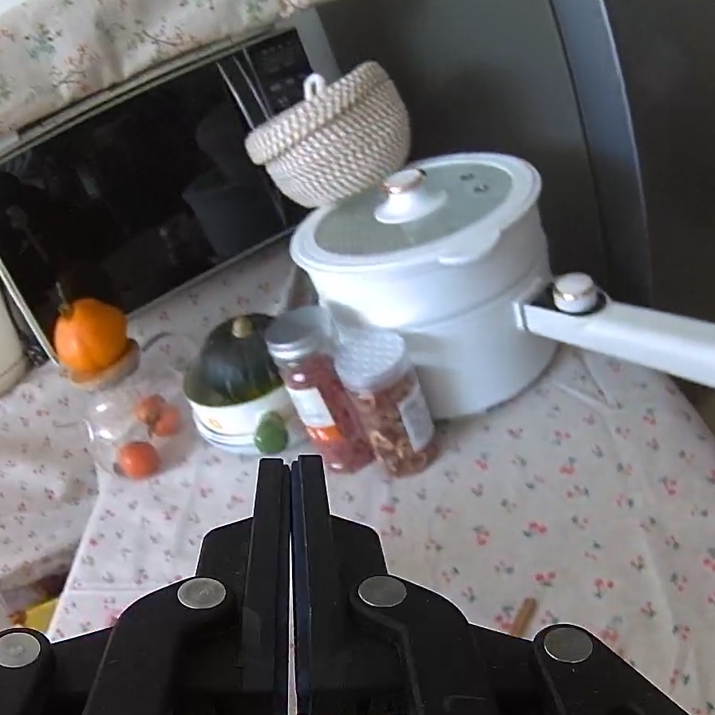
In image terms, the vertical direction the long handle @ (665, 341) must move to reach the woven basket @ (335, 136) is up.
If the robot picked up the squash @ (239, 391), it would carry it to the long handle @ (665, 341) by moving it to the right in the frame.
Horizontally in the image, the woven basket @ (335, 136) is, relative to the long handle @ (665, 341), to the left.
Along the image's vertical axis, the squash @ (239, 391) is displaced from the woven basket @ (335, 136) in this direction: down.
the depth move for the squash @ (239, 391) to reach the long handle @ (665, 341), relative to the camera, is closer
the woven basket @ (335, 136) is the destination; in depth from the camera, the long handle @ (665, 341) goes farther
